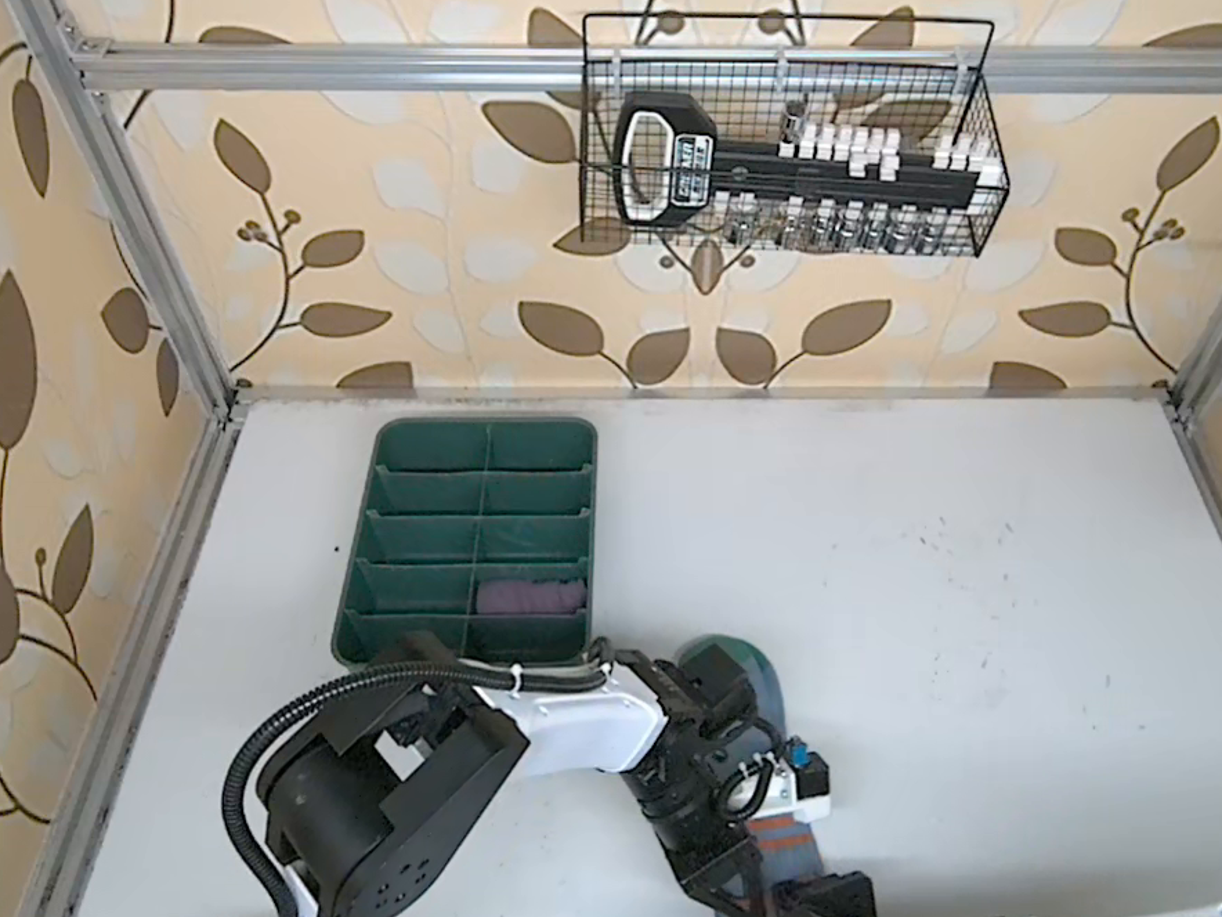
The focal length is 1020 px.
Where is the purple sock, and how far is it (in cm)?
(492, 595), 98.0 cm
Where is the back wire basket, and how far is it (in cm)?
(780, 134), 82.1 cm
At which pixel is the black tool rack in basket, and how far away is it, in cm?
(807, 186), 84.6 cm
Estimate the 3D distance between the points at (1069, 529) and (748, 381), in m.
0.406
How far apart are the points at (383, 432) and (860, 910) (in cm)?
66.0
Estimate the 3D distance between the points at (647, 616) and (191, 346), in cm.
62.9
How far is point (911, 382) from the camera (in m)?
1.251
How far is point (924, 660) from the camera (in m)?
1.004
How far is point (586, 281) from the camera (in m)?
1.136
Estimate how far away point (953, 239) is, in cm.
89.4
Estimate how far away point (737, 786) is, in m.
0.801
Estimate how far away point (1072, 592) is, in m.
1.062
